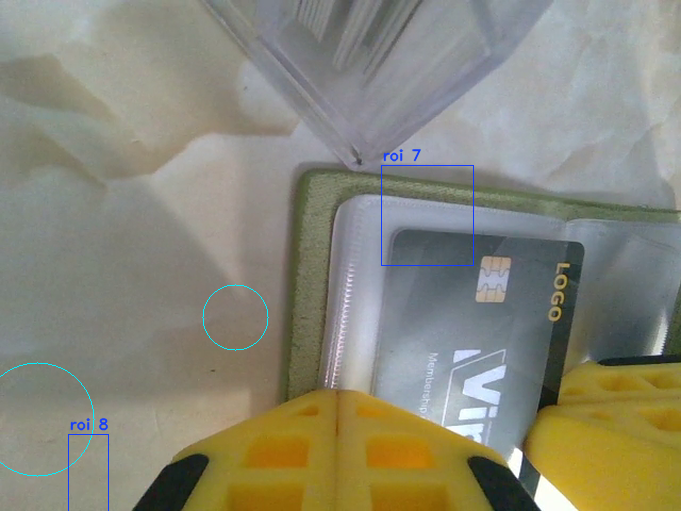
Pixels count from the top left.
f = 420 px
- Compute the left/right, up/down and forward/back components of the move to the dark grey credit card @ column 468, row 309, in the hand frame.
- 3.1 centimetres right, 1.8 centimetres up, 1.5 centimetres forward
